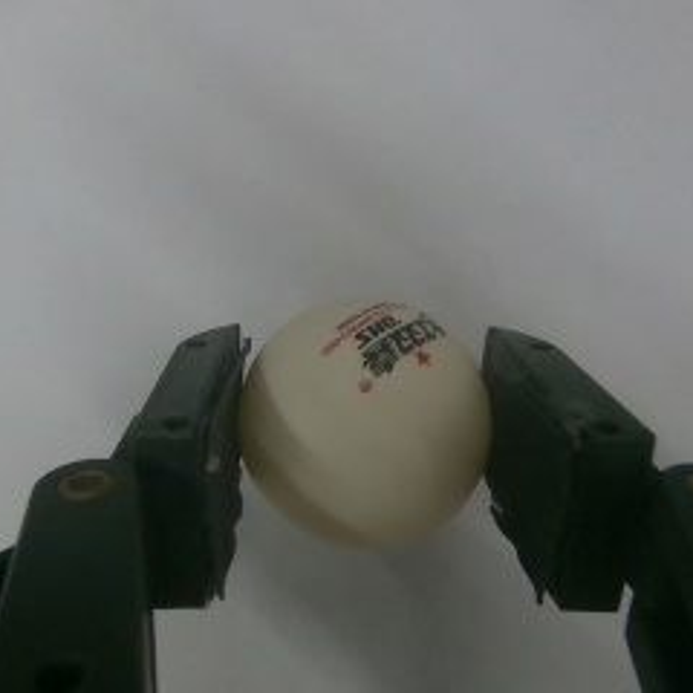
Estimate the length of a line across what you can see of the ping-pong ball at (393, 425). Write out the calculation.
True span ≈ 3.4 cm
Edges: (241, 425), (489, 425)
Span in the image = 489 − 241 = 248 px
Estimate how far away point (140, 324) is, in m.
0.149
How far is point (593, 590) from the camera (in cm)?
7.5
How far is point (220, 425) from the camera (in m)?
0.082
